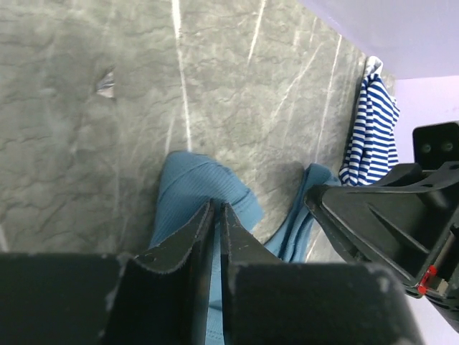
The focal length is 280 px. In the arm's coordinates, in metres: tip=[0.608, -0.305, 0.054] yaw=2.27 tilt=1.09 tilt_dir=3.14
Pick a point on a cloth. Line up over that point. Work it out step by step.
Cloth: at (370, 158)
Going straight down, the gripper lands at: (214, 207)
Gap right in the image ~ 0.293 m
Gap up in the image ~ 0.011 m
Image right, in the arm's axes = (cos(yaw), sin(yaw)) = (cos(2.27), sin(2.27)) = (-0.644, 0.765)
Image up, in the arm's axes = (-sin(yaw), cos(yaw)) = (-0.765, -0.644)
Move = gap right * image right + gap up * image up = 0.293 * (-0.644, 0.765) + 0.011 * (-0.765, -0.644) = (-0.197, 0.217) m
Goal = tip + move = (0.608, -0.305) + (-0.197, 0.217) = (0.411, -0.088) m
Distance to move = sqrt((-0.197)**2 + 0.217**2) = 0.293 m
Lined up before the move (within 0.02 m)? 0.293 >= 0.02, so no
